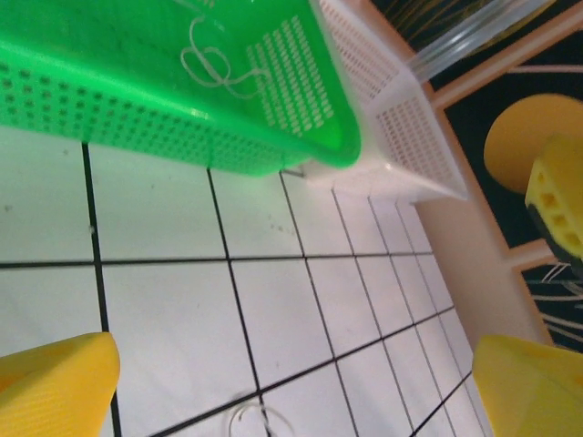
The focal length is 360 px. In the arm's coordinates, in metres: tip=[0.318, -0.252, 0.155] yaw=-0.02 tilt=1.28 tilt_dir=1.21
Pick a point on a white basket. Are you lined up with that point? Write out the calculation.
White basket: at (389, 161)
Spot straight below the gripper: (72, 416)
Error right in the picture ≈ 0.164 m
Error up in the picture ≈ 0.223 m
Picture right, in the arm's axes = (cos(yaw), sin(yaw)) = (cos(-0.02), sin(-0.02)) = (1.000, -0.020)
Picture up, in the arm's axes = (-sin(yaw), cos(yaw)) = (0.020, 1.000)
Move = error right × picture right + error up × picture up = 0.164 × (1.000, -0.020) + 0.223 × (0.020, 1.000) = (0.168, 0.220) m
Target = tip + move = (0.318, -0.252) + (0.168, 0.220) = (0.486, -0.032) m
Length of the move = √(0.168² + 0.220²) = 0.277 m
Lined up (within 0.02 m)? 0.277 ≥ 0.02, so no
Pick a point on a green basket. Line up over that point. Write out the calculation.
Green basket: at (94, 72)
Spot straight below the gripper: (72, 416)
Error right in the picture ≈ -0.068 m (measured in the arm's xy plane; from this camera angle, the point appears right of the landing spot)
Error up in the picture ≈ 0.100 m
Picture right, in the arm's axes = (cos(yaw), sin(yaw)) = (cos(-0.02), sin(-0.02)) = (1.000, -0.020)
Picture up, in the arm's axes = (-sin(yaw), cos(yaw)) = (0.020, 1.000)
Move = error right × picture right + error up × picture up = -0.068 × (1.000, -0.020) + 0.100 × (0.020, 1.000) = (-0.066, 0.101) m
Target = tip + move = (0.318, -0.252) + (-0.066, 0.101) = (0.252, -0.151) m
Length of the move = √((-0.066)² + 0.101²) = 0.121 m
Already lined up (within 0.02 m)? 0.121 ≥ 0.02, so no
